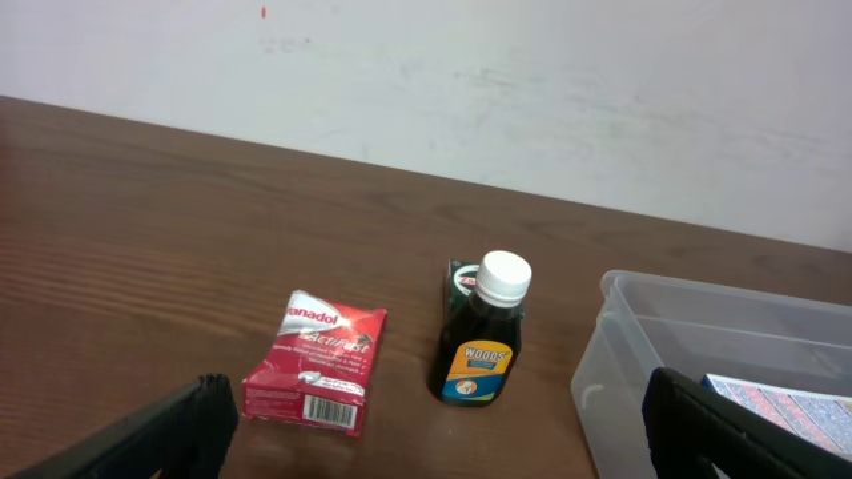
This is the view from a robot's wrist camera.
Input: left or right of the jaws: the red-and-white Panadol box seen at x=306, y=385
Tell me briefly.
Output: Left, judging by the image.
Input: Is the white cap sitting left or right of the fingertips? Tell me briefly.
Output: My answer: right.
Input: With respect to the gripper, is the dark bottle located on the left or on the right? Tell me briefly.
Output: The dark bottle? right.
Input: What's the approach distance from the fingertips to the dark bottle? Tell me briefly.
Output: Approx. 5.4 inches.
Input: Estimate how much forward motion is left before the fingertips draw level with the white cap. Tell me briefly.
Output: Estimated 5.6 inches.
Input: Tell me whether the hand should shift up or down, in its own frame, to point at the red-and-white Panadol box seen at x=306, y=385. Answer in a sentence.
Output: Go down.
